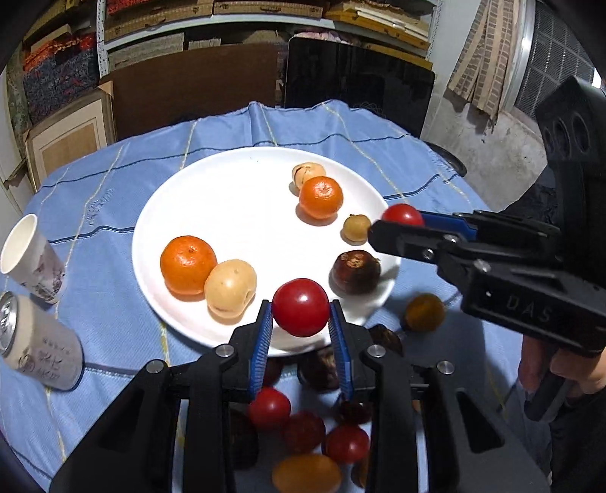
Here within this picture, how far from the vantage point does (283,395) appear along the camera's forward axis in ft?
0.420

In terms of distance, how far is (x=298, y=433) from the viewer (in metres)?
0.112

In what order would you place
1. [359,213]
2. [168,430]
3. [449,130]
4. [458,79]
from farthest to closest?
[449,130], [458,79], [359,213], [168,430]

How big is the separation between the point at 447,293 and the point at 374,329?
116 millimetres

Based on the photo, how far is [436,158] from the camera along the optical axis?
39.0 centimetres

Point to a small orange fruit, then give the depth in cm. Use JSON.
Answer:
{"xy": [424, 311], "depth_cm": 17.2}

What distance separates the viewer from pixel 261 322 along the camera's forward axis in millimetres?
96

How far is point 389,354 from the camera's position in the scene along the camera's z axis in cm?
7.1

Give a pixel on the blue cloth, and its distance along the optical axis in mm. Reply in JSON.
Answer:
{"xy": [113, 212], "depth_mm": 234}

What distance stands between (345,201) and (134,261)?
0.229 meters

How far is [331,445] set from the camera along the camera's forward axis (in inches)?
4.35

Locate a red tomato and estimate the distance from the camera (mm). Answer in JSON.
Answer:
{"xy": [300, 314], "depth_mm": 105}

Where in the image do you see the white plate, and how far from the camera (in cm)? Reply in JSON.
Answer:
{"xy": [235, 182], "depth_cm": 27.3}

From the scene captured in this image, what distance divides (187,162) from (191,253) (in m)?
0.228

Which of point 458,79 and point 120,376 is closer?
point 120,376

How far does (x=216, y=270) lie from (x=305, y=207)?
11.8cm

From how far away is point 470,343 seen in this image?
180mm

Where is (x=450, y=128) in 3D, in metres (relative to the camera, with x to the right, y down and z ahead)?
(1.013, -0.813, 1.165)

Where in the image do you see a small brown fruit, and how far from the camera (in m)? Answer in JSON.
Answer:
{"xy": [356, 227], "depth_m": 0.221}

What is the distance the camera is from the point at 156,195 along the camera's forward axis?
0.210 m

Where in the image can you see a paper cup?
(32, 258)

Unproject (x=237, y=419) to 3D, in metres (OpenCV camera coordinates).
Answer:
(-0.040, 0.109, 0.118)

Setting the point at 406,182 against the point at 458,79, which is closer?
the point at 406,182
